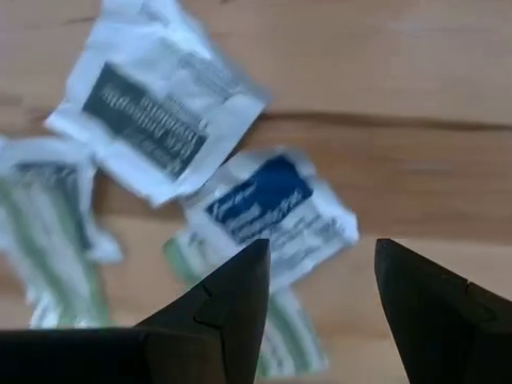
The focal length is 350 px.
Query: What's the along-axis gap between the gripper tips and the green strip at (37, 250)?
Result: The green strip at (37, 250) is 3 centimetres ahead.
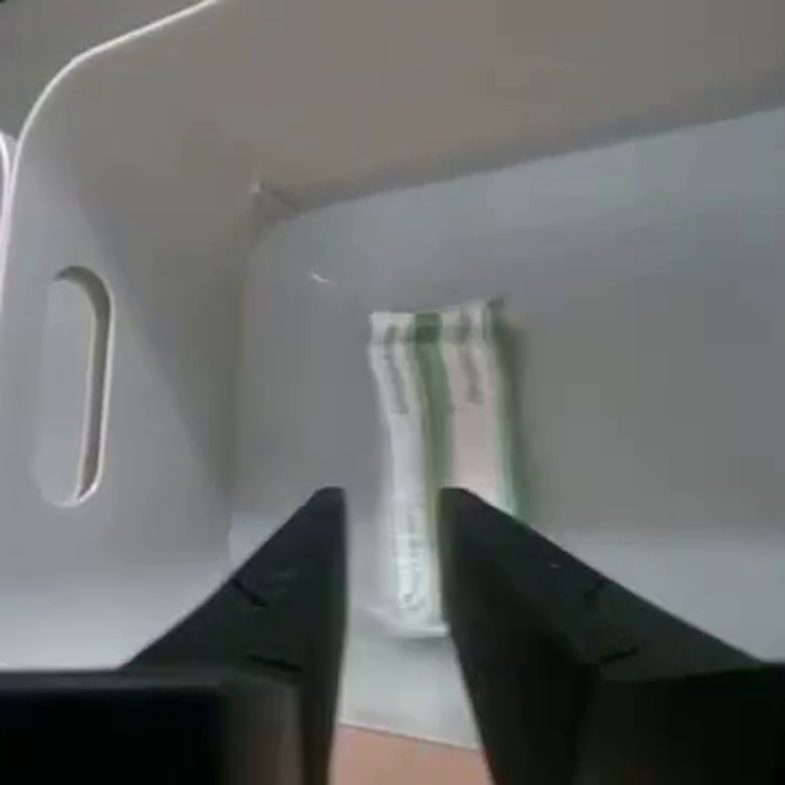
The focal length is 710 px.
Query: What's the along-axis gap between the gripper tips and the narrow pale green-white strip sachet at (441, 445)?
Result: The narrow pale green-white strip sachet at (441, 445) is 7 centimetres ahead.
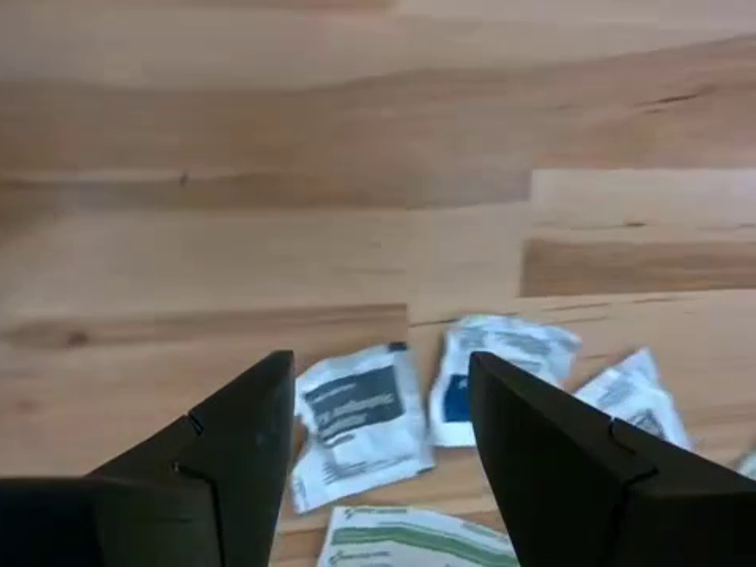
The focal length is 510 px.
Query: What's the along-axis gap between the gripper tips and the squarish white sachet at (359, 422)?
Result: The squarish white sachet at (359, 422) is 5 centimetres ahead.
